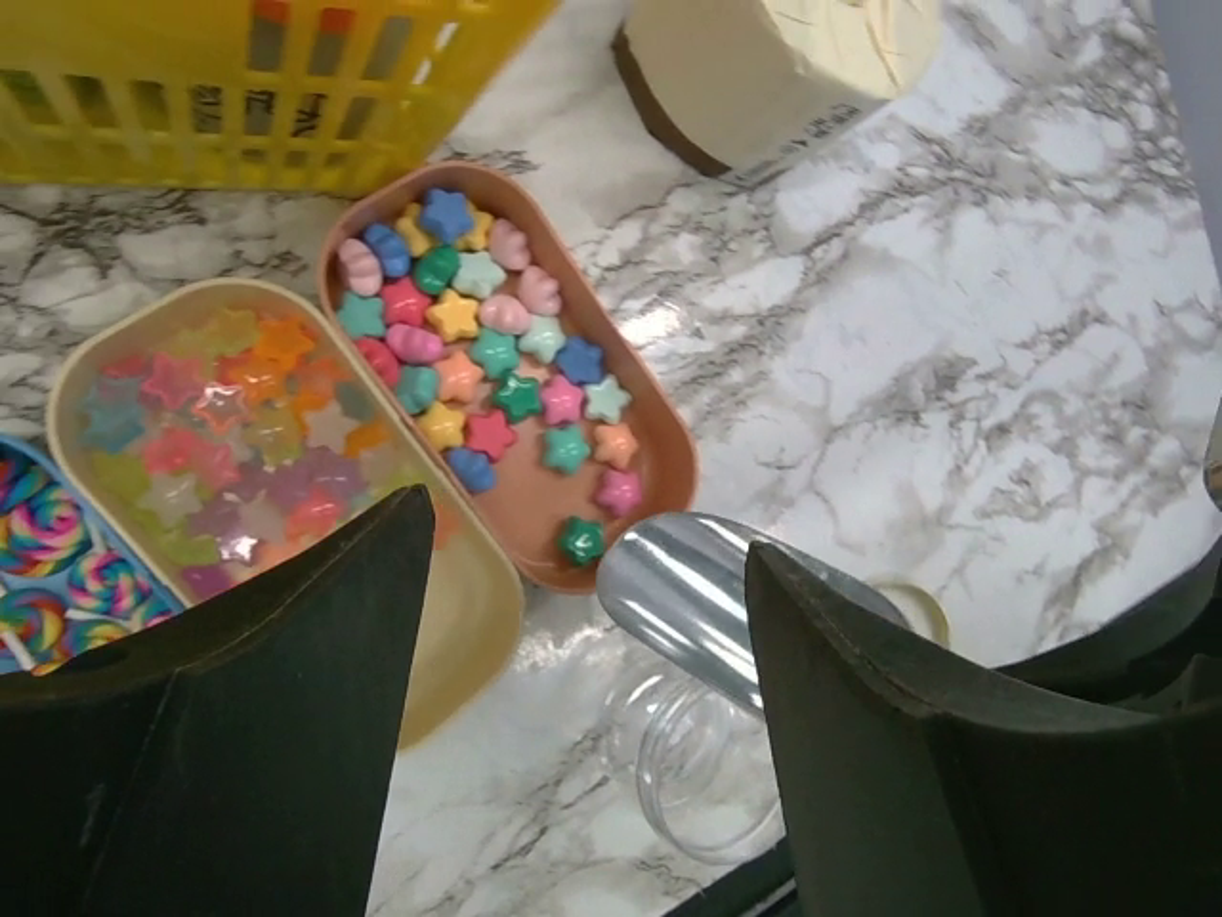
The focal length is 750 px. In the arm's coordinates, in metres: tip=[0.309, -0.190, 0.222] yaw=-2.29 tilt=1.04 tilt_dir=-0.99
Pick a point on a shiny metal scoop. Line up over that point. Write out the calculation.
Shiny metal scoop: at (673, 577)
Spot straight below the gripper: (416, 554)
Error right in the picture ≈ 0.074 m
Error up in the picture ≈ -0.007 m
Picture right, in the arm's axes = (cos(yaw), sin(yaw)) = (cos(-2.29), sin(-2.29)) = (-0.659, -0.752)
Picture up, in the arm's axes = (-sin(yaw), cos(yaw)) = (0.752, -0.659)
Move = error right × picture right + error up × picture up = 0.074 × (-0.659, -0.752) + (-0.007) × (0.752, -0.659) = (-0.054, -0.051) m
Goal = tip + move = (0.309, -0.190) + (-0.054, -0.051) = (0.255, -0.241) m
Distance to move = √((-0.054)² + (-0.051)²) = 0.074 m
Lined up before the move (within 0.02 m)? 0.074 ≥ 0.02, so no
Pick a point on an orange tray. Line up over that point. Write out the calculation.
Orange tray: at (524, 511)
Spot straight below the gripper: (416, 554)
Error right in the picture ≈ 0.048 m
Error up in the picture ≈ 0.021 m
Picture right, in the arm's axes = (cos(yaw), sin(yaw)) = (cos(-2.29), sin(-2.29)) = (-0.659, -0.752)
Picture up, in the arm's axes = (-sin(yaw), cos(yaw)) = (0.752, -0.659)
Move = error right × picture right + error up × picture up = 0.048 × (-0.659, -0.752) + 0.021 × (0.752, -0.659) = (-0.016, -0.050) m
Goal = tip + move = (0.309, -0.190) + (-0.016, -0.050) = (0.293, -0.240) m
Distance to move = √((-0.016)² + (-0.050)²) = 0.052 m
Lined up before the move (within 0.02 m)? 0.052 ≥ 0.02, so no
